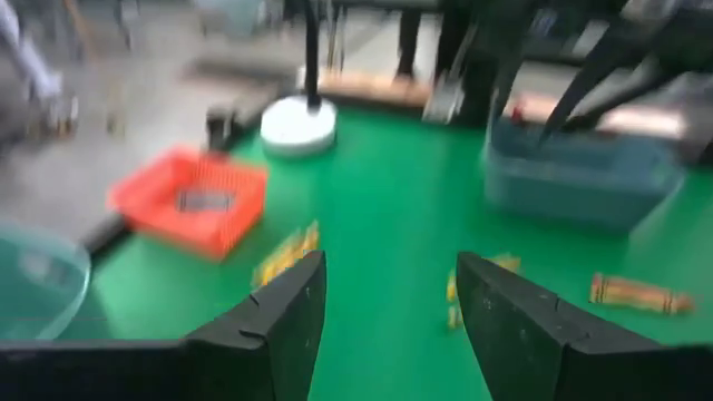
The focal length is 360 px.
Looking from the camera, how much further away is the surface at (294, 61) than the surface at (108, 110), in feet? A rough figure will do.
The gap is 2 feet.
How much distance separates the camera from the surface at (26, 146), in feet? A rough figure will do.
7 feet or so.
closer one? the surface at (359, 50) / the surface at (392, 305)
The surface at (392, 305) is closest.
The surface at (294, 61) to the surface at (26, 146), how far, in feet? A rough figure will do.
~7 feet
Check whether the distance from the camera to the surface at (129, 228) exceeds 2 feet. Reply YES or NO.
NO
